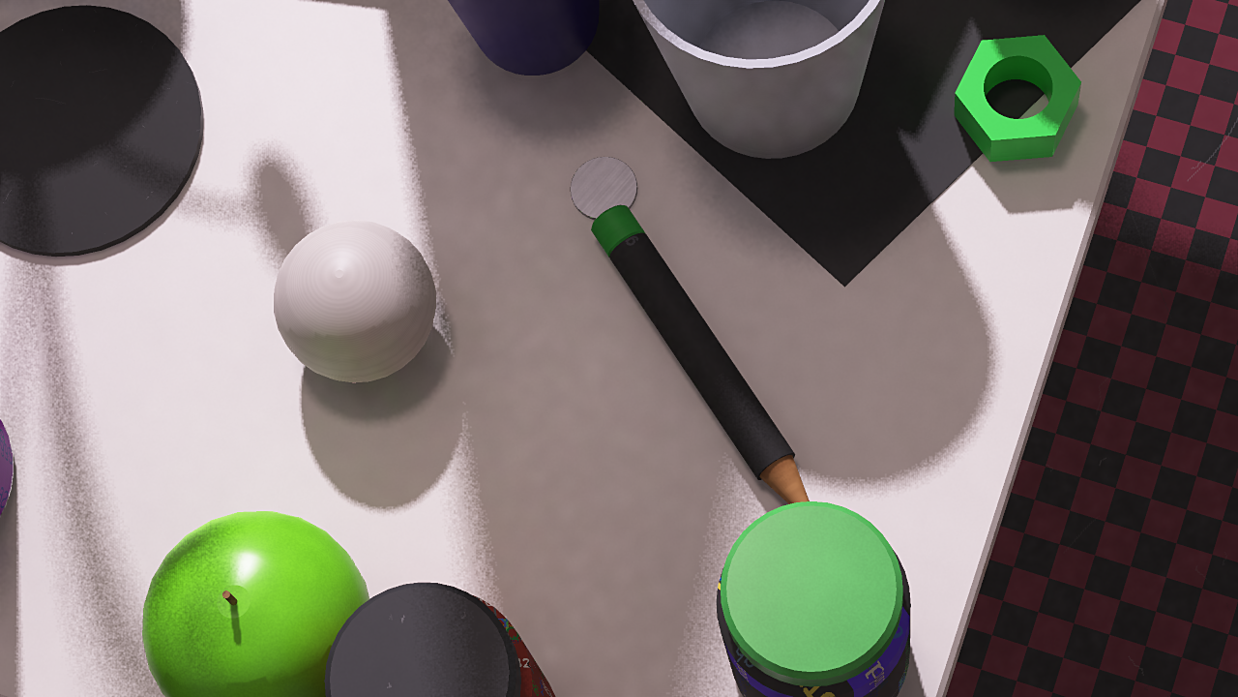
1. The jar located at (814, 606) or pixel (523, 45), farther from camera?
Pixel (523, 45).
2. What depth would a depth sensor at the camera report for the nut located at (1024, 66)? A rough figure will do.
~38 inches.
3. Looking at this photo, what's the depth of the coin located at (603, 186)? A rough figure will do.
~39 inches.
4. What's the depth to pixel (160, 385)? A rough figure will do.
~38 inches.
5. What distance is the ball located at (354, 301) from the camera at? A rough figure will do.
~36 inches.
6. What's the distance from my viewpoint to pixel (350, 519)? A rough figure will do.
~38 inches.
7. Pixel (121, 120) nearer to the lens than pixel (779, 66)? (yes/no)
No.
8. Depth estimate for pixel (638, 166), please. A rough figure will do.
~39 inches.
